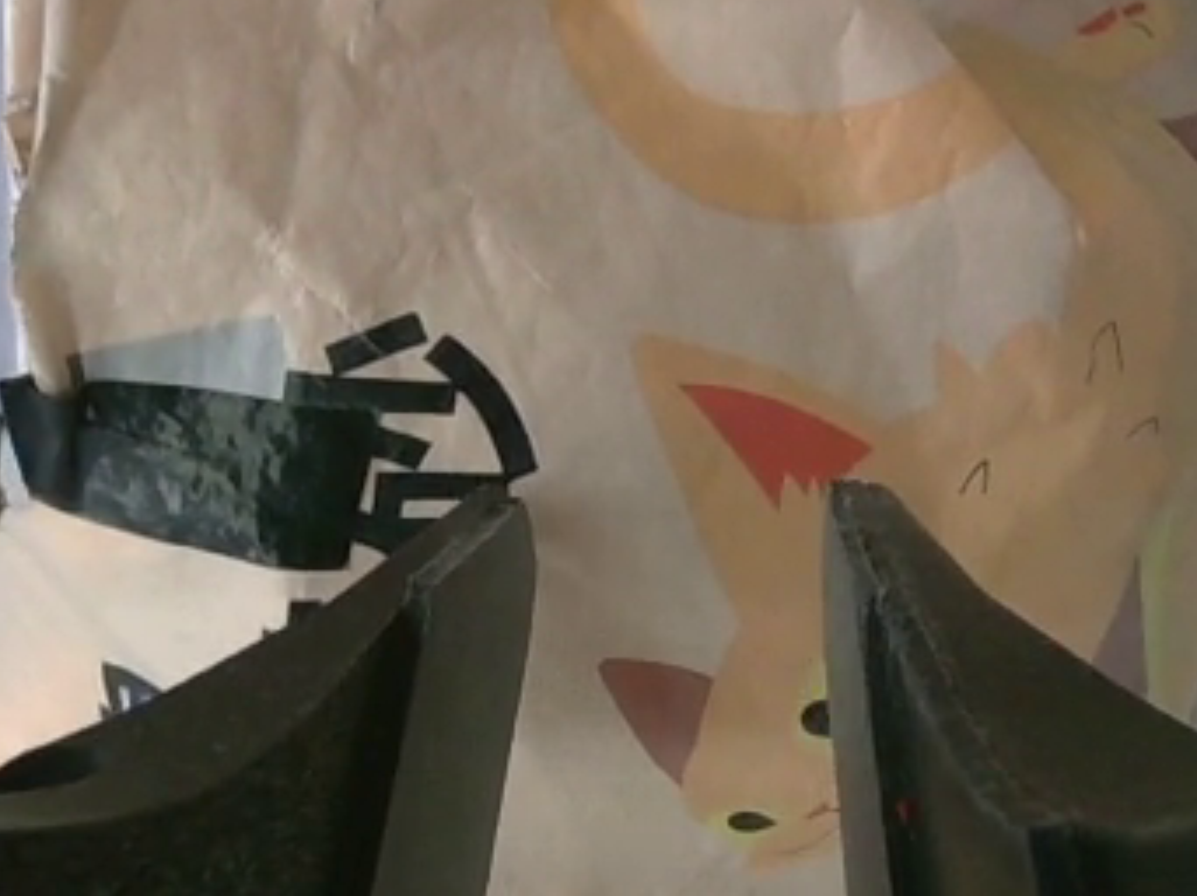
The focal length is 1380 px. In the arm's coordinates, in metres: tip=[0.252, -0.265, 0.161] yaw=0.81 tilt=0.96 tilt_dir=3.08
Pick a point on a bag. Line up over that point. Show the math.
Bag: pixel (659, 183)
Where the gripper would land: (700, 502)
Offset right in the picture ≈ -0.006 m
Offset up in the picture ≈ 0.034 m
Picture right, in the arm's axes = (cos(yaw), sin(yaw)) = (cos(0.81), sin(0.81)) = (0.689, 0.724)
Picture up, in the arm's axes = (-sin(yaw), cos(yaw)) = (-0.724, 0.689)
Move = offset right · picture right + offset up · picture up = -0.006 · (0.689, 0.724) + 0.034 · (-0.724, 0.689) = (-0.029, 0.019) m
Goal = tip + move = (0.252, -0.265) + (-0.029, 0.019) = (0.223, -0.246) m
Distance to move = √((-0.029)² + 0.019²) = 0.035 m
Lined up to begin with (within 0.02 m)? 0.035 ≥ 0.02, so no
